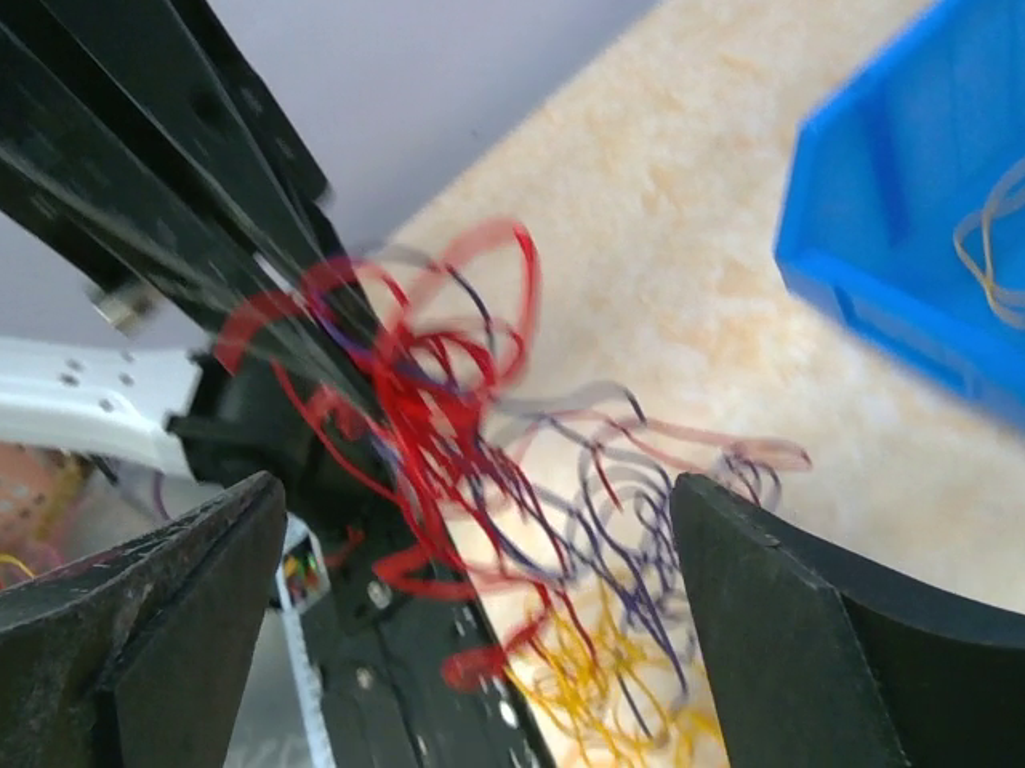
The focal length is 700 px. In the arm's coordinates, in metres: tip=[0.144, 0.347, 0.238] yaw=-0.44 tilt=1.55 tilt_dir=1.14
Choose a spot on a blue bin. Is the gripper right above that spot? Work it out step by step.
Blue bin: at (960, 100)
Spot straight below the gripper: (749, 718)
Offset right in the image ≈ 0.179 m
Offset up in the image ≈ 0.246 m
Image right, in the arm's axes = (cos(yaw), sin(yaw)) = (cos(-0.44), sin(-0.44)) = (0.905, -0.426)
Image up, in the arm's axes = (-sin(yaw), cos(yaw)) = (0.426, 0.905)
Move = offset right · image right + offset up · image up = 0.179 · (0.905, -0.426) + 0.246 · (0.426, 0.905) = (0.267, 0.146) m
Goal = tip + move = (0.144, 0.347) + (0.267, 0.146) = (0.411, 0.493) m
Distance to move = √(0.267² + 0.146²) = 0.304 m
Lined up (within 0.02 m)? 0.304 ≥ 0.02, so no
